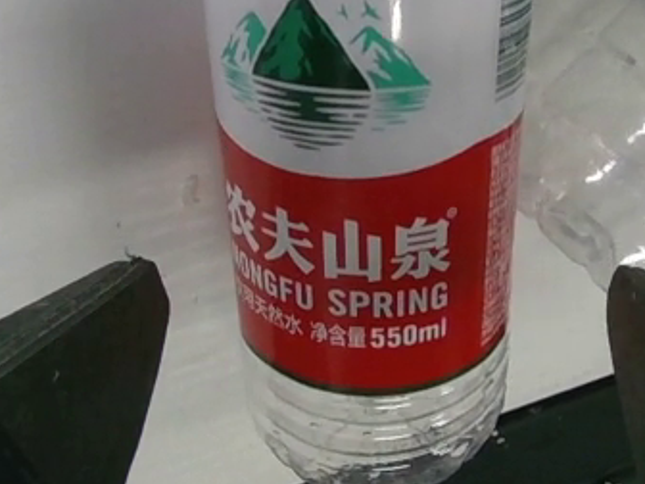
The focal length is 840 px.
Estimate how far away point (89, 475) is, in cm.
11.7
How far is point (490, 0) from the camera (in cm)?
14.2
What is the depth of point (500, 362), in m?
0.191
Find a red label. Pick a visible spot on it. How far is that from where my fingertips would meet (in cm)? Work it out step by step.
Where the fingertips would meet: pixel (381, 278), depth: about 14.9 cm
Red label: pixel (371, 258), depth: about 15.7 cm
Ahead = object depth - fingertip depth = 15.7 - 14.9 = 0.8 cm
Right of the fingertips: about -0.2 cm
Down from the fingertips: about -0.3 cm
Straight-line distance = sqrt(ahead^2 + right^2 + down^2) = sqrt(0.8^2 + (-0.2)^2 + (-0.3)^2) = 0.9 cm
